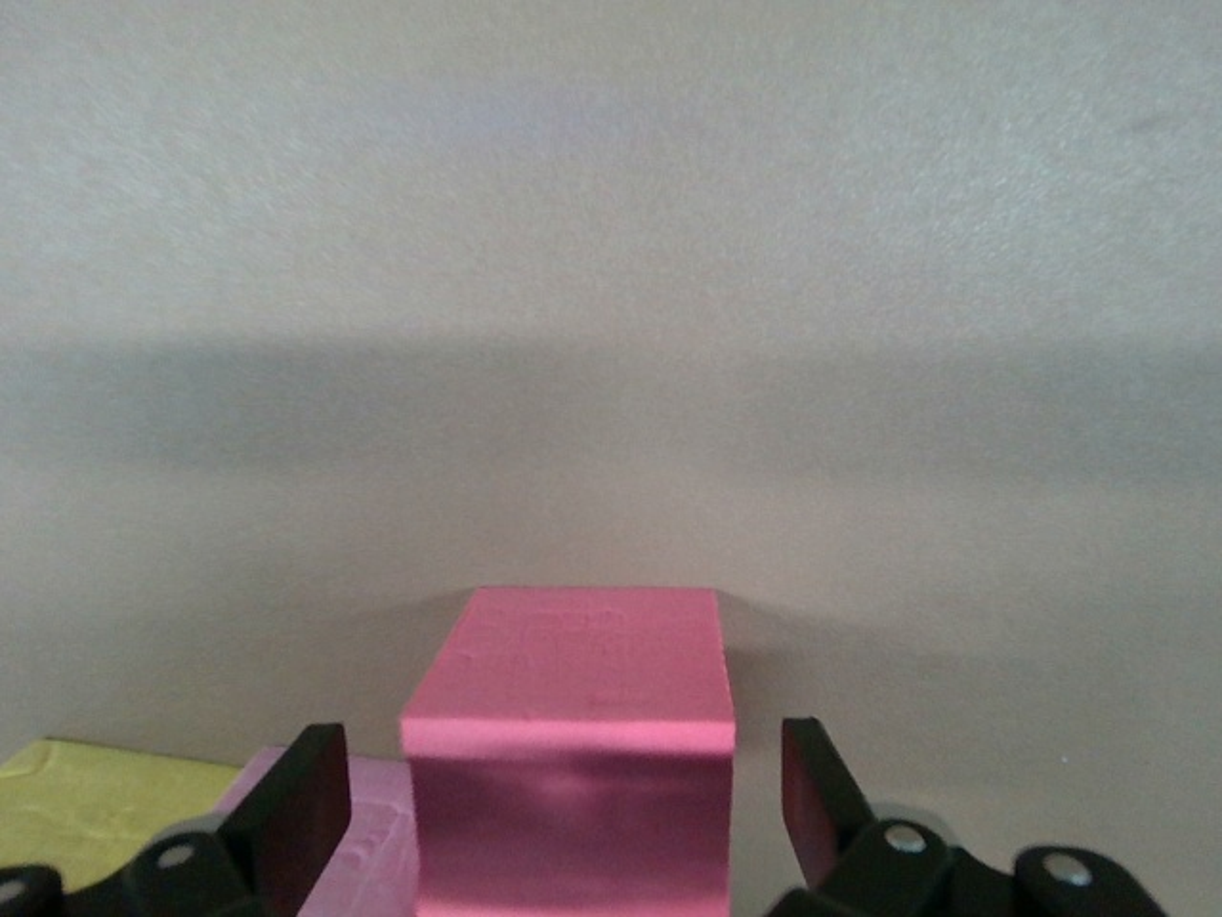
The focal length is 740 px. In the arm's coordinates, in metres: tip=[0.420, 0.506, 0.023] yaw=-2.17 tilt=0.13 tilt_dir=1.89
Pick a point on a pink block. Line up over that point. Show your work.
Pink block: at (569, 715)
Going straight down, the gripper lands at: (566, 730)
Gap right in the image ≈ 0.006 m
Gap up in the image ≈ 0.026 m
Image right, in the arm's axes = (cos(yaw), sin(yaw)) = (cos(-2.17), sin(-2.17)) = (-0.564, -0.826)
Image up, in the arm's axes = (-sin(yaw), cos(yaw)) = (0.826, -0.564)
Move = gap right · image right + gap up · image up = 0.006 · (-0.564, -0.826) + 0.026 · (0.826, -0.564) = (0.018, -0.020) m
Goal = tip + move = (0.420, 0.506) + (0.018, -0.020) = (0.438, 0.486) m
Length of the move = √(0.018² + (-0.020)²) = 0.027 m
Lined up already (within 0.02 m)? 0.027 ≥ 0.02, so no
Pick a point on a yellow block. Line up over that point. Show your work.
Yellow block: at (83, 807)
Going straight down, the gripper lands at: (566, 730)
Gap right in the image ≈ -0.123 m
Gap up in the image ≈ -0.029 m
Image right, in the arm's axes = (cos(yaw), sin(yaw)) = (cos(-2.17), sin(-2.17)) = (-0.564, -0.826)
Image up, in the arm's axes = (-sin(yaw), cos(yaw)) = (0.826, -0.564)
Move = gap right · image right + gap up · image up = -0.123 · (-0.564, -0.826) + (-0.029) · (0.826, -0.564) = (0.045, 0.118) m
Goal = tip + move = (0.420, 0.506) + (0.045, 0.118) = (0.465, 0.624) m
Length of the move = √(0.045² + 0.118²) = 0.126 m
Lined up already (within 0.02 m)? 0.126 ≥ 0.02, so no
